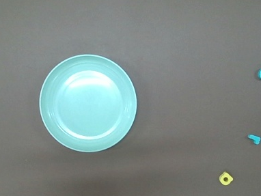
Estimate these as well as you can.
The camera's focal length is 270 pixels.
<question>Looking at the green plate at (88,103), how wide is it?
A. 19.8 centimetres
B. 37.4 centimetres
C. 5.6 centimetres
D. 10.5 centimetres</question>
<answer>A</answer>
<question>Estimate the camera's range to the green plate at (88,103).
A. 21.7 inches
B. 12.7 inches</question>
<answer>A</answer>
